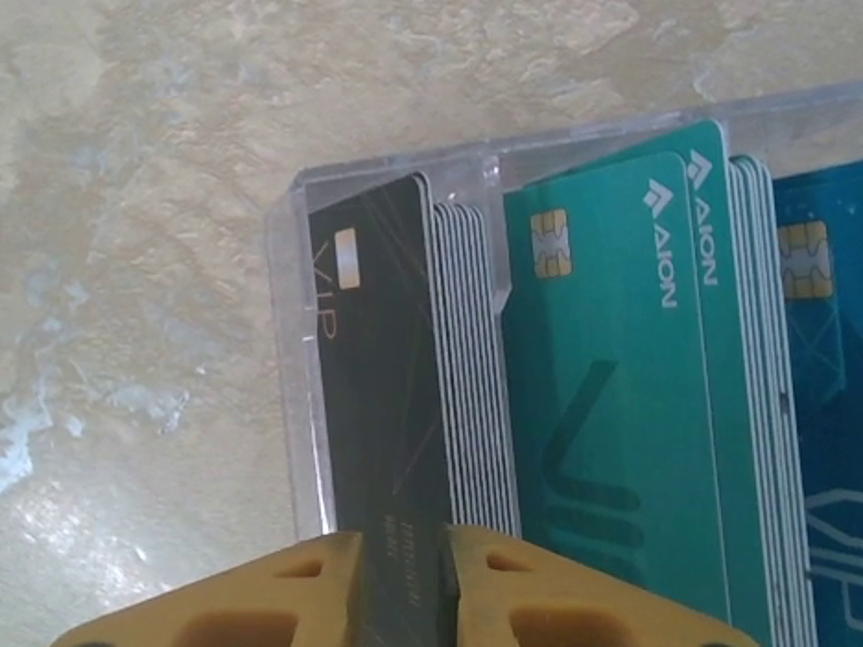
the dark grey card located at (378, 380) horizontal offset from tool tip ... Left 5mm
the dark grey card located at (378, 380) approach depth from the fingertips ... 34mm
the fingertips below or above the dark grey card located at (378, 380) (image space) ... Below
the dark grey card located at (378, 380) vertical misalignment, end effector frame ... Up 6mm
